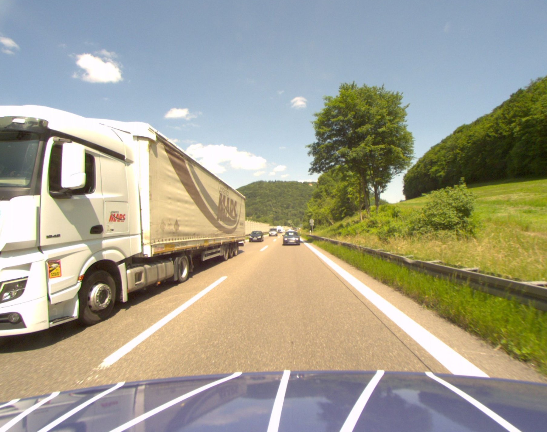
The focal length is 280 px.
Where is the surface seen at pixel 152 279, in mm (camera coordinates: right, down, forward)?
(-2849, 1521, 6636)

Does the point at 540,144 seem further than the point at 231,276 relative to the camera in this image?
Yes

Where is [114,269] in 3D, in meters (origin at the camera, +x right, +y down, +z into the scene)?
(-2.97, 1.01, 5.30)

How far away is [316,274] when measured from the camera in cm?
994

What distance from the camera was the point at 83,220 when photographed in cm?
466

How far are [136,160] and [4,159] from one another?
218 centimetres

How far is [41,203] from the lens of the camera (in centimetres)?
400

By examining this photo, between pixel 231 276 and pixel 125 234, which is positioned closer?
pixel 125 234

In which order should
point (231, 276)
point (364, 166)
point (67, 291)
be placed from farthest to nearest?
point (364, 166), point (231, 276), point (67, 291)

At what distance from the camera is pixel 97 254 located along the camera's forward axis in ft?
16.1

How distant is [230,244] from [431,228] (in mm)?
10820

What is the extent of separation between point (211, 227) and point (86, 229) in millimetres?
6773

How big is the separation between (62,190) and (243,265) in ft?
30.7

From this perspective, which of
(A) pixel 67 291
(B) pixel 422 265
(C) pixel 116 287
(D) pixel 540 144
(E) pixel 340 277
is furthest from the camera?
(D) pixel 540 144

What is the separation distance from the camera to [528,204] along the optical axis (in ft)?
76.1

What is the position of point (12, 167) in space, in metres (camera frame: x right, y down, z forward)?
(-4.95, -0.90, 5.63)

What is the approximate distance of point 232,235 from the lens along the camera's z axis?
15.3m

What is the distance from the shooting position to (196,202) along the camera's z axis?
988 cm

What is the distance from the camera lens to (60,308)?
408cm

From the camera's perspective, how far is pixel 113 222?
5.43 metres

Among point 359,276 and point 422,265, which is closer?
point 422,265

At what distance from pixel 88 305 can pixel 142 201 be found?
8.27 feet

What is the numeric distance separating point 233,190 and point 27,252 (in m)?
12.2
